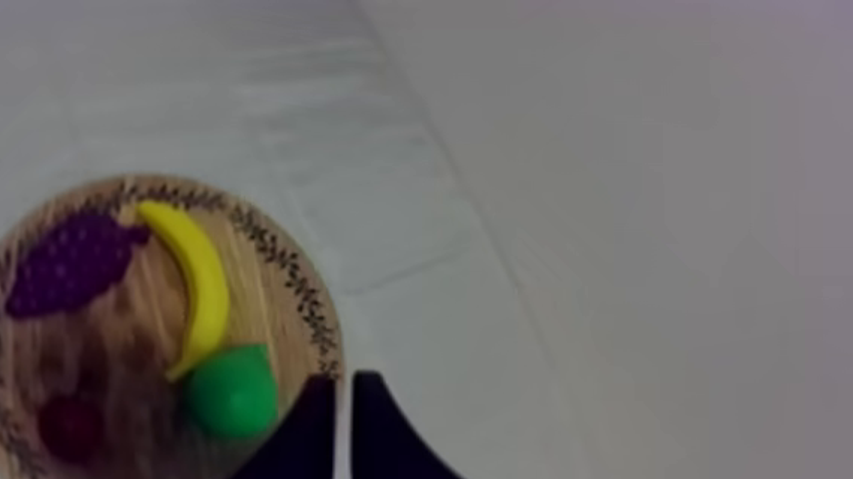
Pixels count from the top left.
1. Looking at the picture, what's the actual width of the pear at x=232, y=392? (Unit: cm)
approximately 6 centimetres
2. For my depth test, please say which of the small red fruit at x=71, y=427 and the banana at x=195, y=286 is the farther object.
the banana
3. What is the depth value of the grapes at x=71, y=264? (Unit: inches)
approximately 15 inches
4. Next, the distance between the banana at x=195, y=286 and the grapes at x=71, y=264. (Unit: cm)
approximately 10 centimetres
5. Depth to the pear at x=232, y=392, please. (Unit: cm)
approximately 39 centimetres
